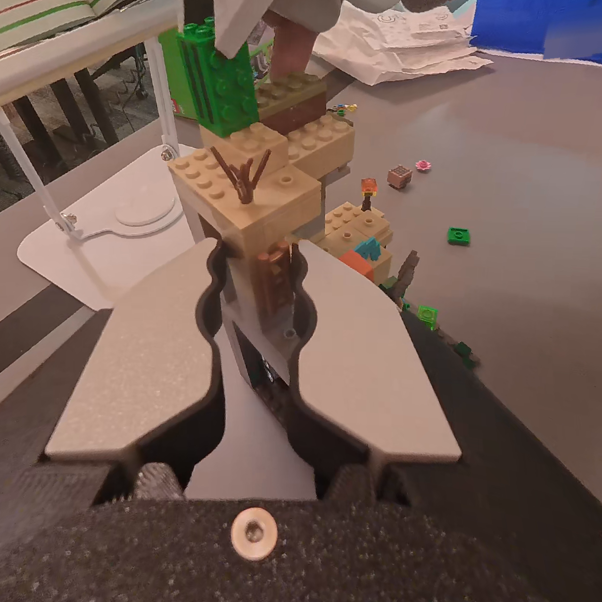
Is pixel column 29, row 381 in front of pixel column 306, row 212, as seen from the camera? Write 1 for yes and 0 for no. 1
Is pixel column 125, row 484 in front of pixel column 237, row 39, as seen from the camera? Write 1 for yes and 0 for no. 1
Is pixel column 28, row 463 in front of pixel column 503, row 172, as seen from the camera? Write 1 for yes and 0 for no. 1
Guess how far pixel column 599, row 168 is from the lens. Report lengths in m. 0.386m.
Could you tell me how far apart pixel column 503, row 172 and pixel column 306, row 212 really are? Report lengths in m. 0.341m.
